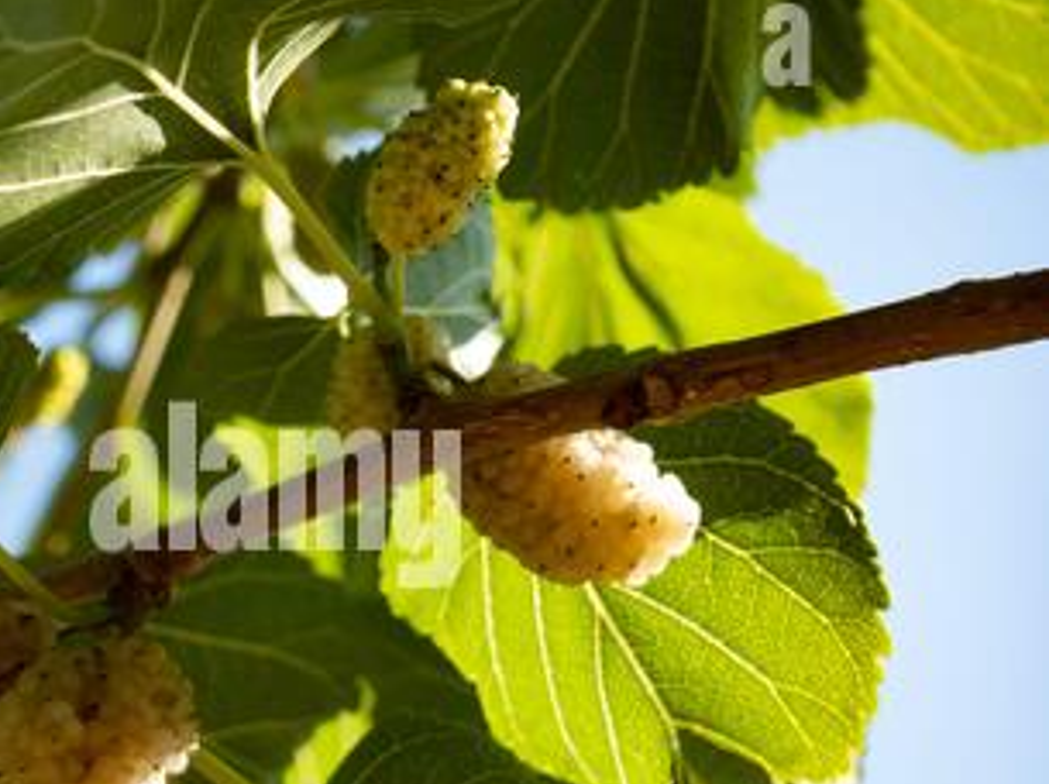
Measured from the camera, the green leaf located at [675, 634] is 12 inches away.
The real-world distance between the green leaf located at [675, 634] and the unripe white mulberry located at [91, 758] is approximately 3 inches.
In this image, the depth of the unripe white mulberry located at [91, 758] is roughly 10 inches.
From the viewpoint of this photo, the spot at [552, 249] is 15 inches away.
Measured in 3D, the distance from the spot at [823, 606] to the spot at [552, 249] is 4 inches.
The depth of the spot at [431, 445] is 10 inches.
The camera depth at the spot at [823, 606] is 12 inches.
As far as I can tell, the spot at [18, 747] is 10 inches from the camera.
